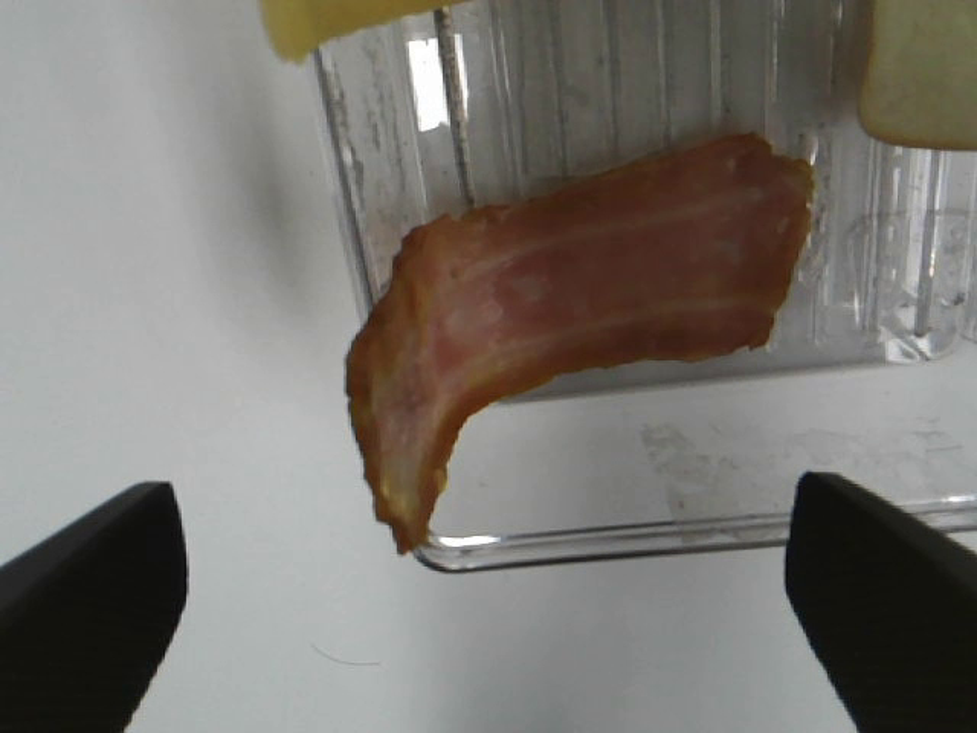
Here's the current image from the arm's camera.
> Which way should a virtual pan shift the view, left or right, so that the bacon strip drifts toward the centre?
right
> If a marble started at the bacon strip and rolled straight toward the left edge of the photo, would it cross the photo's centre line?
yes
